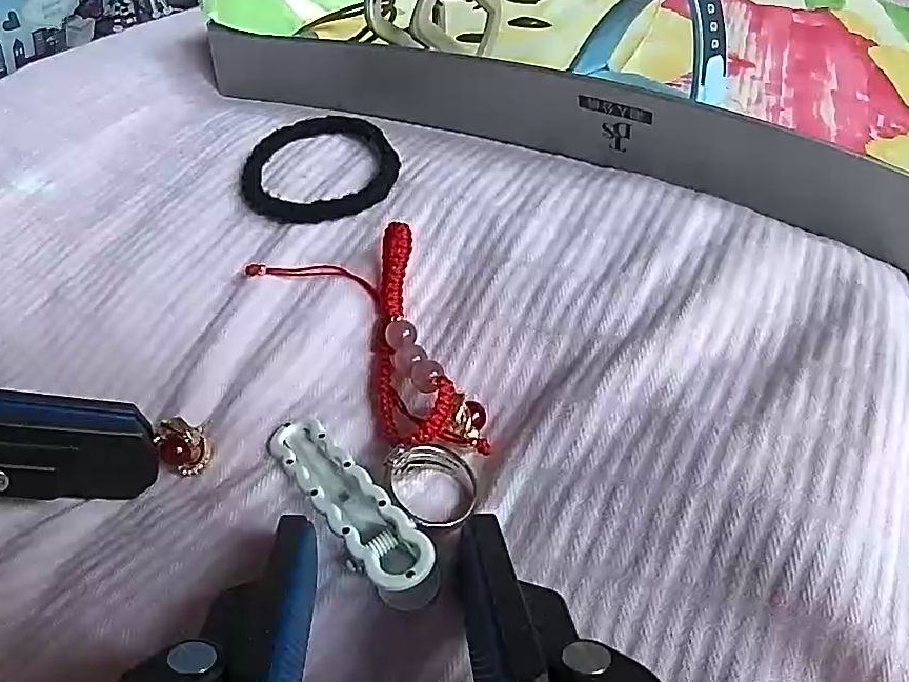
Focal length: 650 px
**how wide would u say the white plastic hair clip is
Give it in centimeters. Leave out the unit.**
1.3

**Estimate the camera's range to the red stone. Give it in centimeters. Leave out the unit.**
13.5

